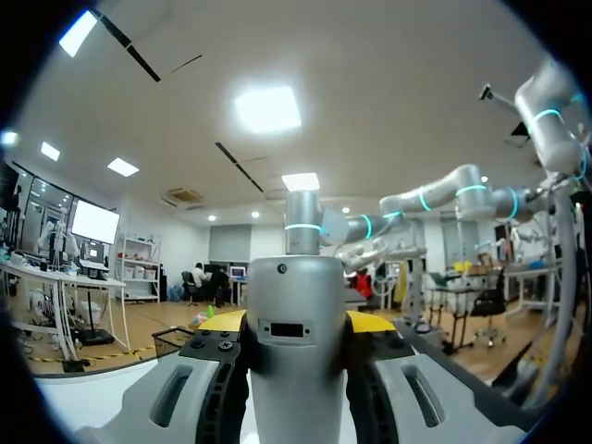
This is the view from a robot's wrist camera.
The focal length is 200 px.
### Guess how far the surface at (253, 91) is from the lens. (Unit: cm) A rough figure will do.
About 158 cm.

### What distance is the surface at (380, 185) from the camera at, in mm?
I'd say 3564 mm.

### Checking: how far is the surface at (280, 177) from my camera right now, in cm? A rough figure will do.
The camera is 339 cm from the surface at (280, 177).

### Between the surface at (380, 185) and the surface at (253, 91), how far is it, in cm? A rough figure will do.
Roughly 290 cm in a straight line.

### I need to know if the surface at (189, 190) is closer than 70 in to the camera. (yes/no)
no

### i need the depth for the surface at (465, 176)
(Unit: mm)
Somewhere near 454 mm.

